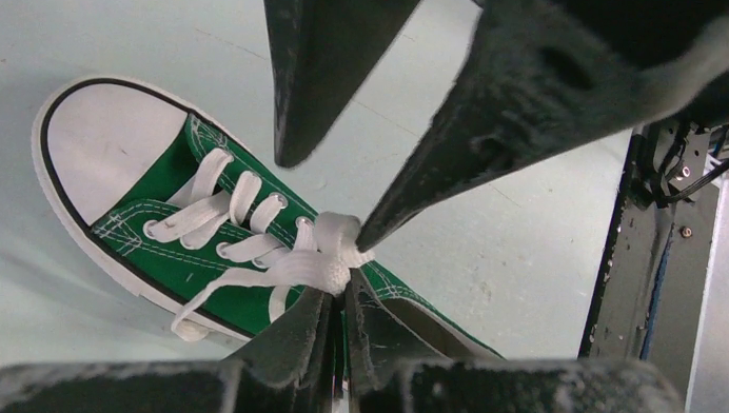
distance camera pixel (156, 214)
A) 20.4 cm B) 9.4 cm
A) 20.4 cm
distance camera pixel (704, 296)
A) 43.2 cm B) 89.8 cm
A) 43.2 cm
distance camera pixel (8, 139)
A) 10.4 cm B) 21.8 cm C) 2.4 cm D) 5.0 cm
B) 21.8 cm
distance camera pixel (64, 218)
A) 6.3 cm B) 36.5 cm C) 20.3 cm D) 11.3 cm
C) 20.3 cm
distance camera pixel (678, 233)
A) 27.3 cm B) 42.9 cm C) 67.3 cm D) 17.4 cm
B) 42.9 cm
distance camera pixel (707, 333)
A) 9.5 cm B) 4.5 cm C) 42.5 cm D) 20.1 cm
C) 42.5 cm
